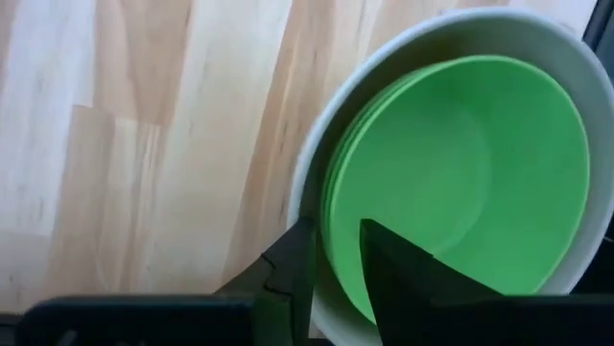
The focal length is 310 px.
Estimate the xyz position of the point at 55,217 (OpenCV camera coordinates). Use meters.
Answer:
(-0.129, 0.021, 0.156)

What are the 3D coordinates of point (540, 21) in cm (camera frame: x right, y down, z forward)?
(8.6, -5.7, 11.4)

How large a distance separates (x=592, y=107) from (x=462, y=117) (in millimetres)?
50

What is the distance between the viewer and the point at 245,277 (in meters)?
0.065

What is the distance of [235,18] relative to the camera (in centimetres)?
15.5

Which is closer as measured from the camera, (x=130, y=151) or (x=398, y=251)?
(x=398, y=251)

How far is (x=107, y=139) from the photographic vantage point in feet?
0.507

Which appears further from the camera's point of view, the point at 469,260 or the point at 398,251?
the point at 469,260

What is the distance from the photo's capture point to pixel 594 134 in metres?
0.136

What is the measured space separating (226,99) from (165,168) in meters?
0.049

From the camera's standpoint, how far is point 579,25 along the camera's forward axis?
20.2cm

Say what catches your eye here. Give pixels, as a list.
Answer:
- whitish-cream bowl (309, 155)

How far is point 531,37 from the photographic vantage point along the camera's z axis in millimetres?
120

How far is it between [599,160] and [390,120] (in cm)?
9.5

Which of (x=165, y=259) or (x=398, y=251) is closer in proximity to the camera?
(x=398, y=251)

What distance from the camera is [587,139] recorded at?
13.8 cm

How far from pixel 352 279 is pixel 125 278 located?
0.128 metres

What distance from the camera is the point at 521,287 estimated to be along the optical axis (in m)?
0.147
